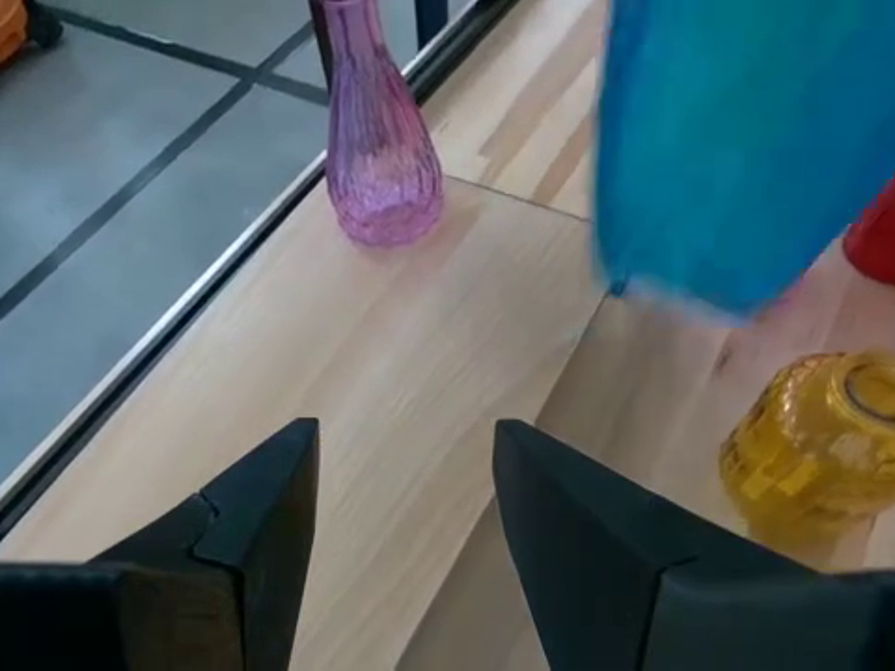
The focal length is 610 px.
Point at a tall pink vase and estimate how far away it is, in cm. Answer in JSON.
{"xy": [383, 161], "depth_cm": 32.3}
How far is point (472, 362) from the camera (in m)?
0.311
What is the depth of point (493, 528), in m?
0.305
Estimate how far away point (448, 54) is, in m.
0.513
